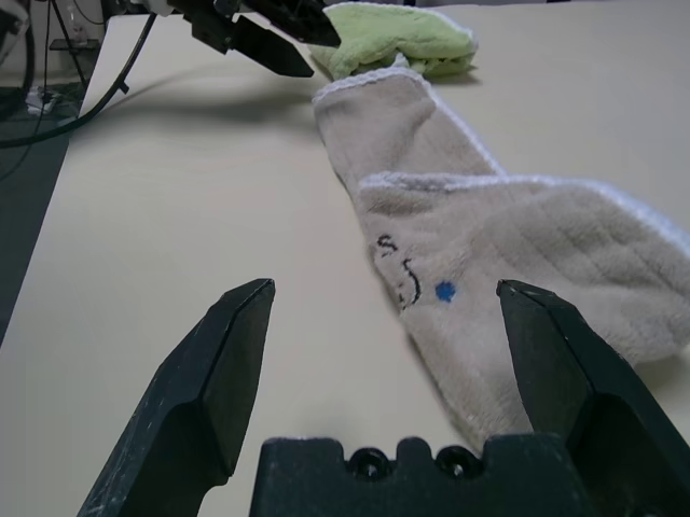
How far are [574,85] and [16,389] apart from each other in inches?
22.09

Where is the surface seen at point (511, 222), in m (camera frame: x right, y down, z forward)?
(0.083, -0.018, 0.208)

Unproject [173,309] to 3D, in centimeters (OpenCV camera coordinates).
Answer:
(-8.4, 2.5, 21.0)

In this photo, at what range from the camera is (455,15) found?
69.5 cm

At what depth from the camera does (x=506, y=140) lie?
1.199 feet

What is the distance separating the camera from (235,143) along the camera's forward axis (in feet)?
1.106

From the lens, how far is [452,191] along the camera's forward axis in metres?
0.246

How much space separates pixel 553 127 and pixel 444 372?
12.06 inches

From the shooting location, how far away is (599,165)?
0.342 metres

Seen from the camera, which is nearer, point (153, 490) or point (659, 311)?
point (153, 490)

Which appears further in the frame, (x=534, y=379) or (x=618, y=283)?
(x=618, y=283)

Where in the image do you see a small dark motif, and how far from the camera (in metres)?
(415, 287), 0.207 metres

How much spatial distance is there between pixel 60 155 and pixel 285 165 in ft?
0.563

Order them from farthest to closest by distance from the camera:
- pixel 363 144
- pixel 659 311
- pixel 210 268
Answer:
1. pixel 363 144
2. pixel 210 268
3. pixel 659 311

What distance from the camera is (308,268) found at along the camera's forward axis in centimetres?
23.7

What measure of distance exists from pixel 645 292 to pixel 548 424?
12.0 centimetres

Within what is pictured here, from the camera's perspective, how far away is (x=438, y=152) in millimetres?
328

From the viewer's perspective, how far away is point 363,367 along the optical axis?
19.2 centimetres
